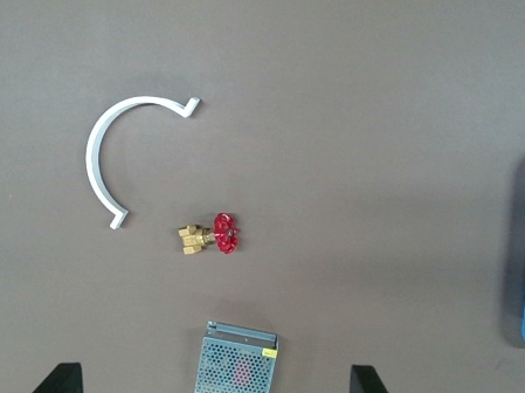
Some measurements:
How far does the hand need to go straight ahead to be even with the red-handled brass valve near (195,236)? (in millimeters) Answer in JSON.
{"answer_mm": 423}
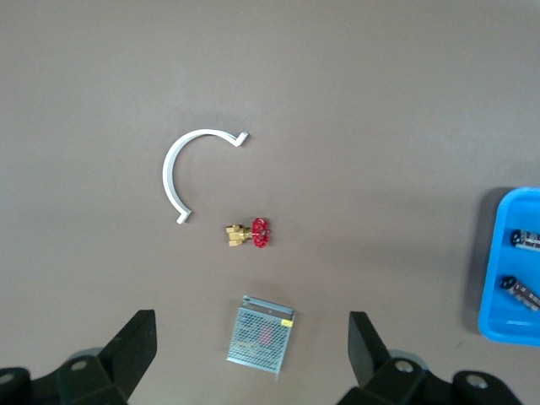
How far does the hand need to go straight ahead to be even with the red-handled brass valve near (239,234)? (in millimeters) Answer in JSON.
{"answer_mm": 411}
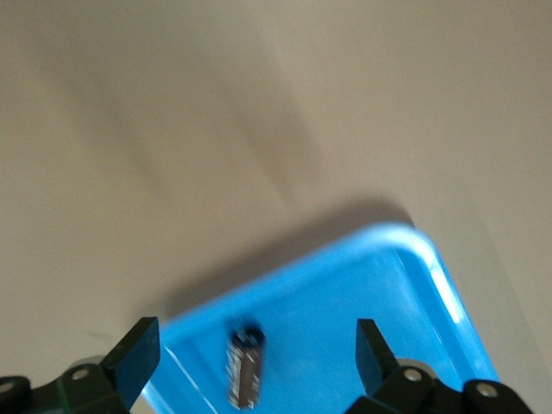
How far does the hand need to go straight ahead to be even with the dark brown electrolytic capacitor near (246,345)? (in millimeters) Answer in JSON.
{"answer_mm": 102}
